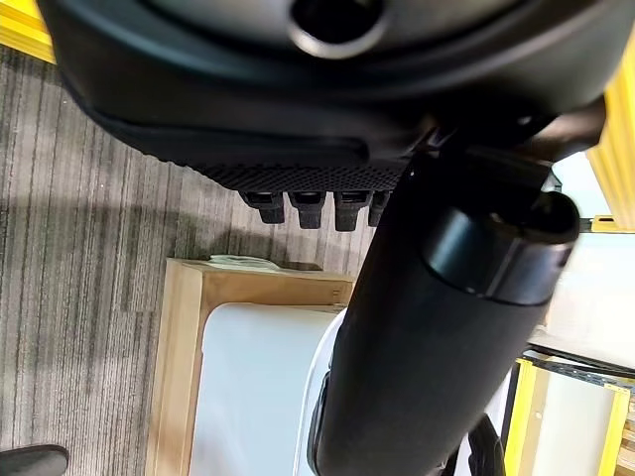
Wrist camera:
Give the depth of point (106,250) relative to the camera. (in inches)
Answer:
Approx. 20.3 inches
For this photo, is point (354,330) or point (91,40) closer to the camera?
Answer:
Point (91,40)
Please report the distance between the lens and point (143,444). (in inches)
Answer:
Approx. 22.5 inches
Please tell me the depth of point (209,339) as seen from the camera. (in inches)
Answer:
Approx. 17.1 inches
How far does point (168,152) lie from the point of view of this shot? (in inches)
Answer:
Approx. 2.3 inches
